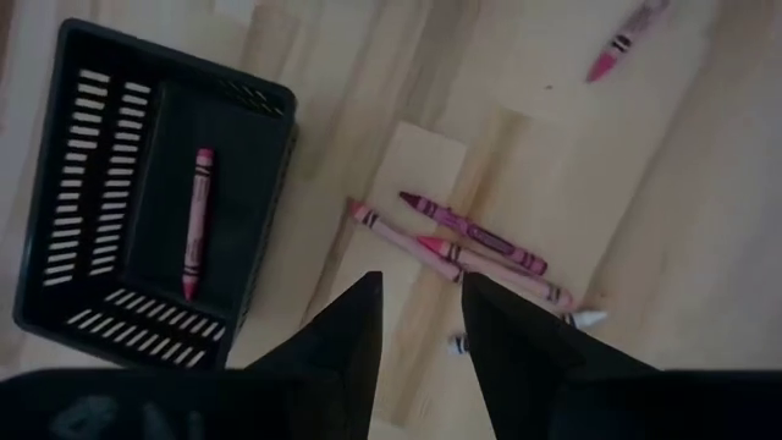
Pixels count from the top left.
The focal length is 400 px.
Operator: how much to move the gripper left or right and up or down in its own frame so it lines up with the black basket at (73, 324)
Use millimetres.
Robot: 180 millimetres to the left; 65 millimetres down.
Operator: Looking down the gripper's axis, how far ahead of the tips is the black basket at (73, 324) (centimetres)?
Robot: 7.9 centimetres.
